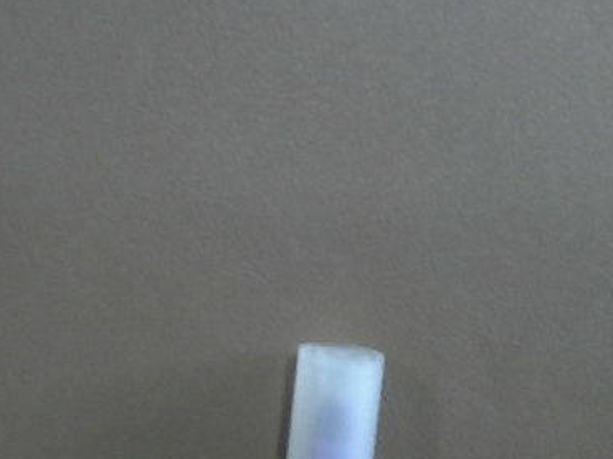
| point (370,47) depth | 13.9 centimeters |
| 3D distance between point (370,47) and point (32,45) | 6.0 centimeters |
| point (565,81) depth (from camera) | 14.3 centimeters |
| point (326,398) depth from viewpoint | 13.0 centimeters |
